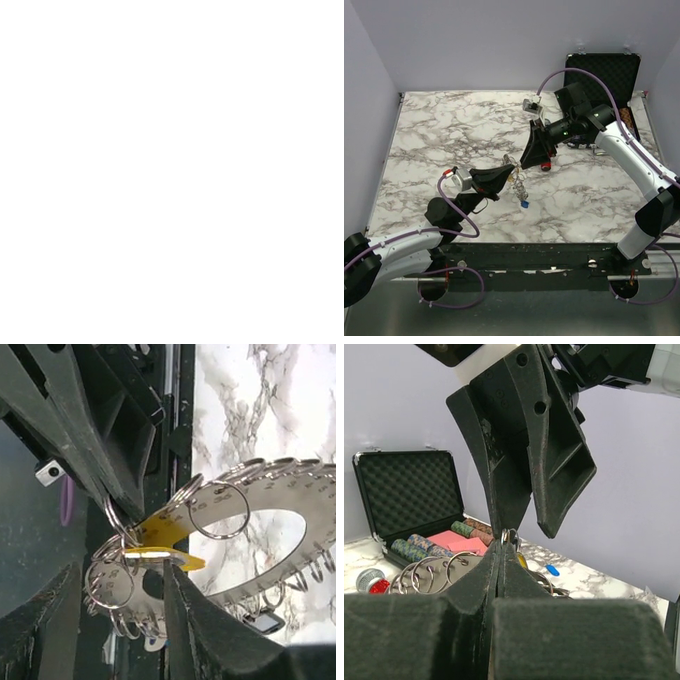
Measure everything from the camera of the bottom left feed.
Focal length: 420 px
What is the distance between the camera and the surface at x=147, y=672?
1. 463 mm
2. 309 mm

1. 463 mm

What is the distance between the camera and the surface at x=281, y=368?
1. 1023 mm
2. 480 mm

2. 480 mm

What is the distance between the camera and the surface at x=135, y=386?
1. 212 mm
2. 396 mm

1. 212 mm

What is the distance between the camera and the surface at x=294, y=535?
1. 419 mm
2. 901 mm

1. 419 mm

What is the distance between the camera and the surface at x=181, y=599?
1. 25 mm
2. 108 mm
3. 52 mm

2. 108 mm

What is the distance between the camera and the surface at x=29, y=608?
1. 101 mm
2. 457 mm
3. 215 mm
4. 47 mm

1. 101 mm

